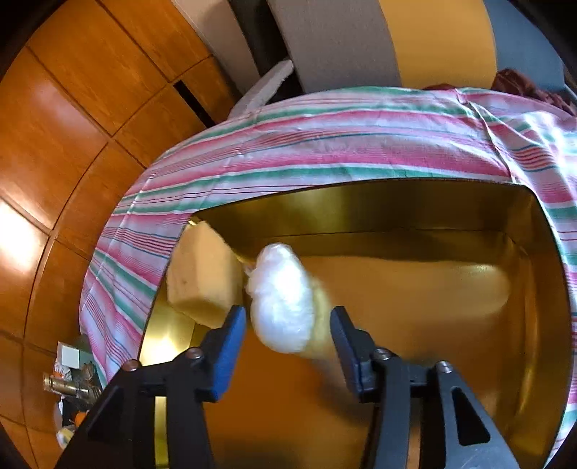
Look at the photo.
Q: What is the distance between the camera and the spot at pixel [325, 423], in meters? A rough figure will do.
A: 0.11 meters
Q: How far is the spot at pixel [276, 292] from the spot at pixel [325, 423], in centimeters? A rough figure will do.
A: 9 centimeters
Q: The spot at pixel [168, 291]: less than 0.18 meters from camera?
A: Yes
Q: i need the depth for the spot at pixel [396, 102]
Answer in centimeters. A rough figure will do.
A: 22 centimeters
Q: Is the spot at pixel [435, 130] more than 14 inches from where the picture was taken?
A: No
